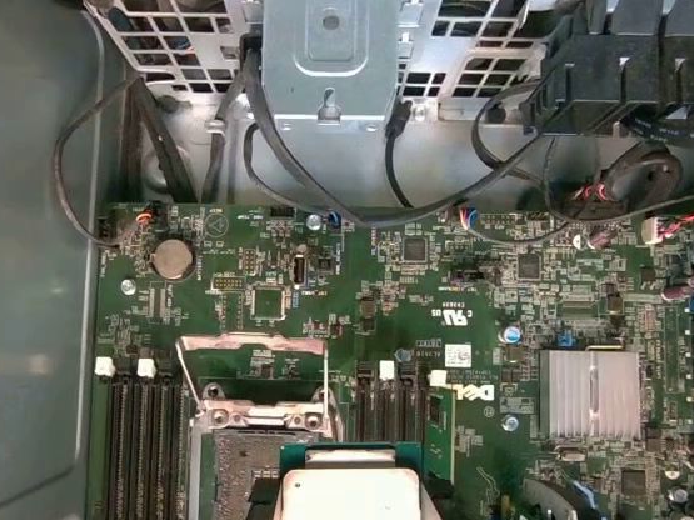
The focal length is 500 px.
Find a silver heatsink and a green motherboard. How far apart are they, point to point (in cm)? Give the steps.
Silver heatsink: at (590, 388), depth ≈ 23.7 cm
Green motherboard: at (438, 321), depth ≈ 25.1 cm
Gap across the image ≈ 7.8 cm
Depth gap = 25.1 − 23.7 = 1.4 cm
Distance = √(gap across the image² + depth gap²) = √(7.8² + 1.4²) = 7.9 cm
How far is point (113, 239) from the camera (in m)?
0.244
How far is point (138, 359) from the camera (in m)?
0.250
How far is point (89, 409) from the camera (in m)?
0.249
